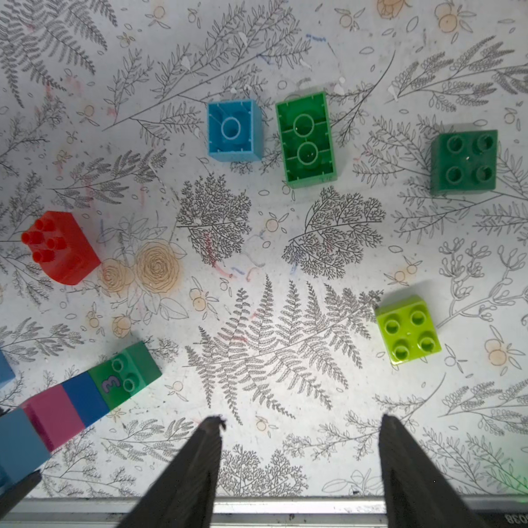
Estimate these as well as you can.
Question: How far apart are the fingertips and the lime brick at (408, 331)?
Answer: Roughly 4.5 inches.

